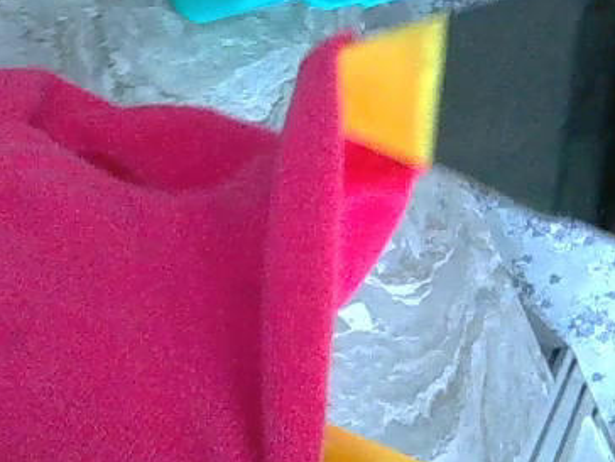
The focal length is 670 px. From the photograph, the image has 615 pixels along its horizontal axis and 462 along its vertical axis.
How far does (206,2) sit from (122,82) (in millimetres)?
68

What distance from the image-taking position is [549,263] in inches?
26.59

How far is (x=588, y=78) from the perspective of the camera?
0.160m

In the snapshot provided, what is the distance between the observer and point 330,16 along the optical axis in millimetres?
513

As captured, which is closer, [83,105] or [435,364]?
[83,105]

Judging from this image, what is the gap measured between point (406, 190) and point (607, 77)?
0.057m

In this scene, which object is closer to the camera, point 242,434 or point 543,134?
point 242,434

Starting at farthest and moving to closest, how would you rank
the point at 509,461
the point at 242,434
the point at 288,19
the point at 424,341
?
the point at 509,461 > the point at 424,341 > the point at 288,19 > the point at 242,434

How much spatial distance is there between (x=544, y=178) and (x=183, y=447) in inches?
4.71

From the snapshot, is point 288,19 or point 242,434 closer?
point 242,434

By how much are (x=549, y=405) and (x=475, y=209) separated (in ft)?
0.650

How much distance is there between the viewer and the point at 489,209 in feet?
2.247

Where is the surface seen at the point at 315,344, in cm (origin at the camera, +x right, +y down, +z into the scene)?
(0.1, 1.3, 7.6)

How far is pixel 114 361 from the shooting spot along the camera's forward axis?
8.3cm

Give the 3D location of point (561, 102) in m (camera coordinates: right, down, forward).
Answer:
(0.060, -0.030, 0.158)

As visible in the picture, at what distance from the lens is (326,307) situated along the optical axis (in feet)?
0.263

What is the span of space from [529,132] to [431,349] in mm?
368

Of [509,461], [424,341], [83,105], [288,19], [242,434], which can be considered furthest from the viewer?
[509,461]

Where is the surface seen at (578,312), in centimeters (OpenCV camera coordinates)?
(27.3, 8.1, 68.1)

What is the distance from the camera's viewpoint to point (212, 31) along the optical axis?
1.341 ft

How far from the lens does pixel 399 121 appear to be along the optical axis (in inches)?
6.32

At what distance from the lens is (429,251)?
539 mm

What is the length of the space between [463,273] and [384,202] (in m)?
0.403
